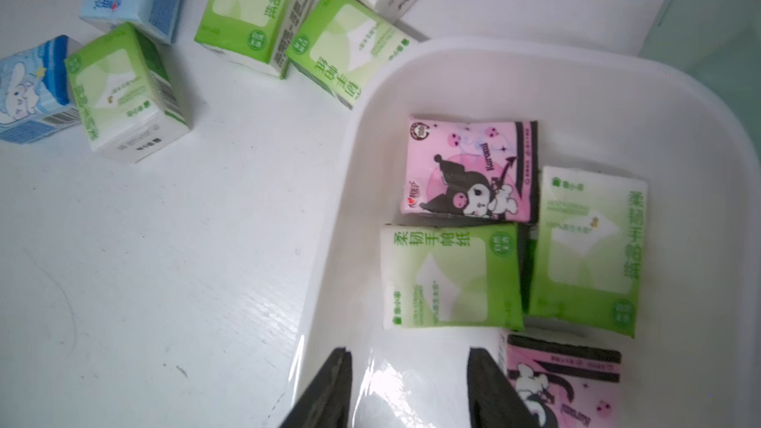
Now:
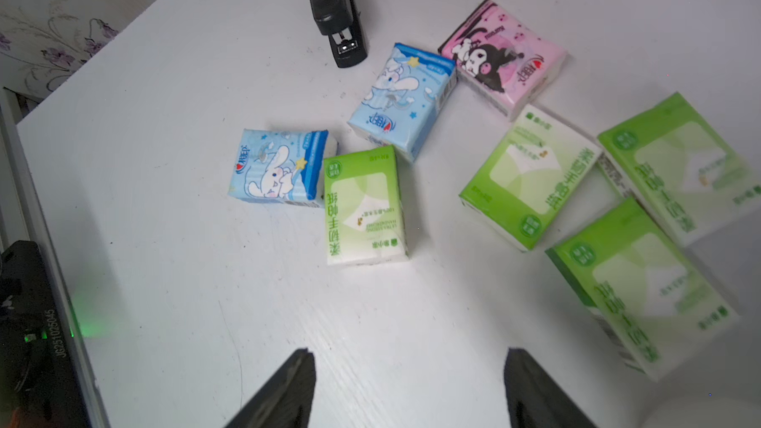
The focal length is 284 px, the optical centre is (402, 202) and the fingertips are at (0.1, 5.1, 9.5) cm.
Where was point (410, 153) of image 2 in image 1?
[152, 26]
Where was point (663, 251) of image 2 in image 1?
[357, 13]
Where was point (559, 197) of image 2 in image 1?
[274, 6]
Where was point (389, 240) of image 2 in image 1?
[142, 104]
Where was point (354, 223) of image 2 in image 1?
[105, 103]
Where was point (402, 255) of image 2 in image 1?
[166, 117]
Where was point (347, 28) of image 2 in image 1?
out of view
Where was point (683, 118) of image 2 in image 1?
out of view
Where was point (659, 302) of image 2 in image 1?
[359, 55]
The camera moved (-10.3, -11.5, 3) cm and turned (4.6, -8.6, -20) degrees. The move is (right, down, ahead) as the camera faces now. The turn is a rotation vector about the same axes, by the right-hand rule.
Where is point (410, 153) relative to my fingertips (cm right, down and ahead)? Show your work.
Same point in image 1: (152, 26)
Lens distortion: small
Without the rotation = (152, 26) rotated by (-4.6, 8.6, 20) degrees = (287, 13)
Shift in y = 13 - 153 = -140 px
Pixels from centre = 13 - 202 = -189 px
Depth = (focal length * move down - pixels from centre * move ahead) / shift = (284 * (-11.5) - (-189) * 3) / (-140) = (-3266 - (-567)) / (-140) = -2699 / (-140) = 19.3 cm
Right of the camera ~ 0.6 cm
Down from the camera ~ -3.1 cm
From the fingertips = (right, down, depth) - fingertips = (0.6, -3.1, 19.3) - (0.1, 5.1, 9.5) = (0.5, -8.2, 9.8) cm
Between the fingers? no
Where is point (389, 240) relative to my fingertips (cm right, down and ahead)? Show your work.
Same point in image 1: (142, 104)
Lens distortion: small
Without the rotation = (142, 104) rotated by (-4.6, 8.6, 20) degrees = (254, 72)
Shift in y = 72 - 240 = -168 px
Pixels from centre = 72 - 202 = -130 px
Depth = (focal length * move down - pixels from centre * move ahead) / shift = (284 * (-11.5) - (-130) * 3) / (-168) = (-3266 - (-390)) / (-168) = -2876 / (-168) = 17.1 cm
Right of the camera ~ -0.8 cm
Down from the camera ~ 2.1 cm
From the fingertips = (right, down, depth) - fingertips = (-0.8, 2.1, 17.1) - (0.1, 5.1, 9.5) = (-0.9, -3.0, 7.6) cm
Between the fingers? no
